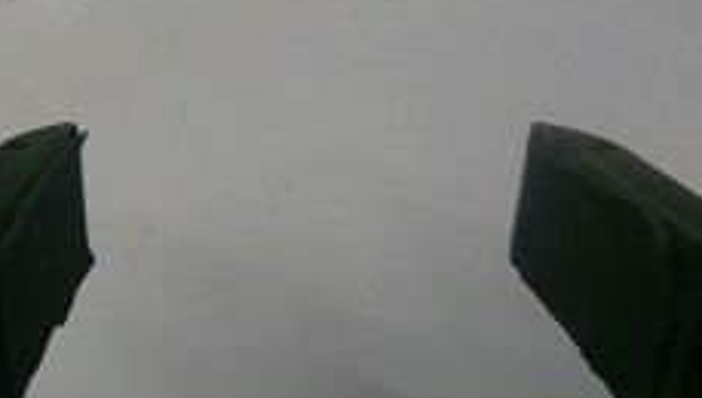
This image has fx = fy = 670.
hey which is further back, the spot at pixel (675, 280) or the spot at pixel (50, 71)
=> the spot at pixel (50, 71)
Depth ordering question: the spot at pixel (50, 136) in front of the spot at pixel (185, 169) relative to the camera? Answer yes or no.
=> yes
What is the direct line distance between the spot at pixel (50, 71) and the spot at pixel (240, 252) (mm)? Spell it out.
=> ninety-seven millimetres
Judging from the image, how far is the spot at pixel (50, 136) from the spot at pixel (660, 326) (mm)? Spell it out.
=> seventy-seven millimetres
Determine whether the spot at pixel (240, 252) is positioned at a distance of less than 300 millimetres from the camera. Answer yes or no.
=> yes
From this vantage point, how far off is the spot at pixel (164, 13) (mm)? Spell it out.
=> two hundred thirteen millimetres
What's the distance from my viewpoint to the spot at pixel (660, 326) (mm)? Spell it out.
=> seventy-seven millimetres
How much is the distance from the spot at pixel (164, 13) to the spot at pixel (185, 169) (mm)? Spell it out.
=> seventy-two millimetres
